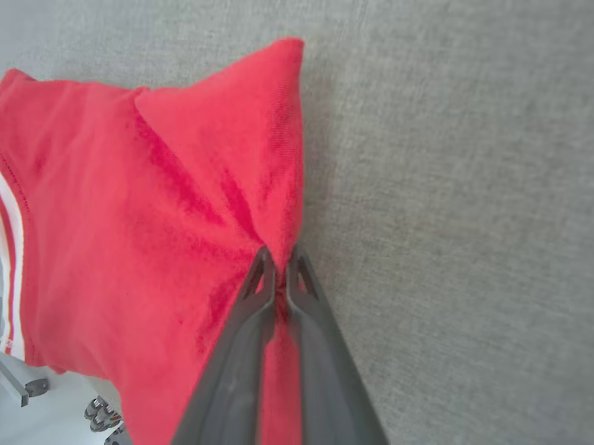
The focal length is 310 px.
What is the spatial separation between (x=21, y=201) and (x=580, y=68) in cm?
23.9

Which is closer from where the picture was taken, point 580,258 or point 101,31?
point 580,258

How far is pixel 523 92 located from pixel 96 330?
0.184 meters

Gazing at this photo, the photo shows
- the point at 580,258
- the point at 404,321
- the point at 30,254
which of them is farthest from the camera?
the point at 30,254

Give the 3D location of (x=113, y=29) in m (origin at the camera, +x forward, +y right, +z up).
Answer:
(0.160, -0.100, 0.105)

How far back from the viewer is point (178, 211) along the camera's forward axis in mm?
116

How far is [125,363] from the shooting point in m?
0.130

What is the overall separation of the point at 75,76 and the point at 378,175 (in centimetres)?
19.5

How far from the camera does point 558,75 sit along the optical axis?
0.258ft

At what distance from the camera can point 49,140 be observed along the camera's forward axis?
15.0 centimetres

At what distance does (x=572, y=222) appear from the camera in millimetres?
78

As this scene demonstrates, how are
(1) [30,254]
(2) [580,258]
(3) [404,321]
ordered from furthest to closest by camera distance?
1. (1) [30,254]
2. (3) [404,321]
3. (2) [580,258]

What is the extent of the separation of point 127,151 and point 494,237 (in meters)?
0.132

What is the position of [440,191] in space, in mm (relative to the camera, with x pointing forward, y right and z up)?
(91, 43, 9)

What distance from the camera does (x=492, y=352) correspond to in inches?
3.46

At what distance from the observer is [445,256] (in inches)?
3.60

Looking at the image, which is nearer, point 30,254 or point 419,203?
point 419,203

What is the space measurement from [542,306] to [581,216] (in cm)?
2.6

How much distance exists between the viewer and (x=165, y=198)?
4.62 inches

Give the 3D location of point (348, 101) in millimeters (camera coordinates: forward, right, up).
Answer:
(103, 17, 41)

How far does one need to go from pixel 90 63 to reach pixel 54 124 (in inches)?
1.90

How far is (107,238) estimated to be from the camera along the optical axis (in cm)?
12.5

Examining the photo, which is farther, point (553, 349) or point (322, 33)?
point (322, 33)
